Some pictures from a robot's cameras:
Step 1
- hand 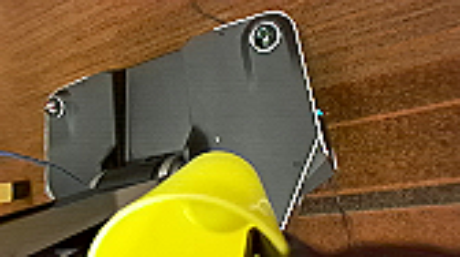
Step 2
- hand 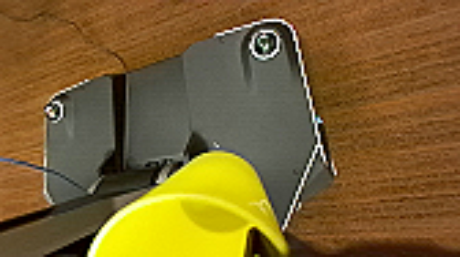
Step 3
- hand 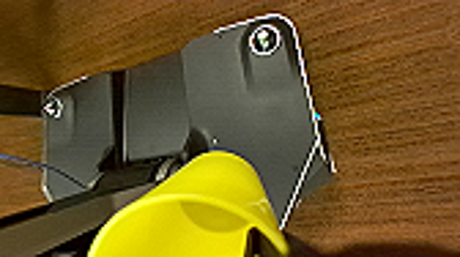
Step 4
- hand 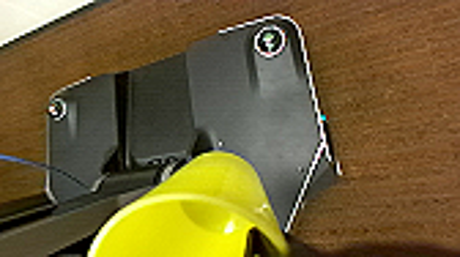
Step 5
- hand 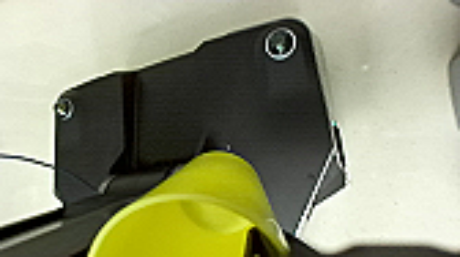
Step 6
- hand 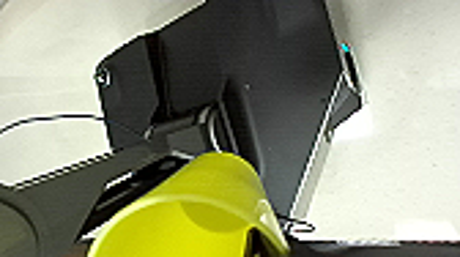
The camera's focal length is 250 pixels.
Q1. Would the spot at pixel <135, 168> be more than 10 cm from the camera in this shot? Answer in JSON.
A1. {"value": true}

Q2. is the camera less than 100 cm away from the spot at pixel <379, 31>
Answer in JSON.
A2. {"value": true}

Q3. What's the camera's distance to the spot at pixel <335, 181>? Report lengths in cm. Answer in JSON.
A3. {"value_cm": 73.0}

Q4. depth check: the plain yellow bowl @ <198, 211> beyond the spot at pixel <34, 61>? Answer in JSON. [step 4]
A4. {"value": false}

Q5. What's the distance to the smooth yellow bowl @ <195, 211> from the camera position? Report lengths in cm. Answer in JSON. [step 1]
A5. {"value_cm": 14.9}

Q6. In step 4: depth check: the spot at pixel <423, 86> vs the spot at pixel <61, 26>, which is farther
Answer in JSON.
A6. {"value": "spot at pixel <61, 26>"}

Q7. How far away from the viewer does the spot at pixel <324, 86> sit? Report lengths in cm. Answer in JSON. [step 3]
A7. {"value_cm": 61.3}

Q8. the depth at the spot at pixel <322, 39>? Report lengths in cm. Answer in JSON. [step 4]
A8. {"value_cm": 66.1}

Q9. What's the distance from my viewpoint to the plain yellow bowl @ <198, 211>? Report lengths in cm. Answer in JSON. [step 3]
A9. {"value_cm": 16.0}

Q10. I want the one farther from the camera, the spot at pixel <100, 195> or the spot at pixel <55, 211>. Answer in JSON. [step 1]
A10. {"value": "spot at pixel <100, 195>"}

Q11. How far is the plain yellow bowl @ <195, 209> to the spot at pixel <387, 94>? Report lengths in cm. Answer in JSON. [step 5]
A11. {"value_cm": 64.1}

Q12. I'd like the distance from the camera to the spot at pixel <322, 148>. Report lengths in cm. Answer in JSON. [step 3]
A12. {"value_cm": 40.4}

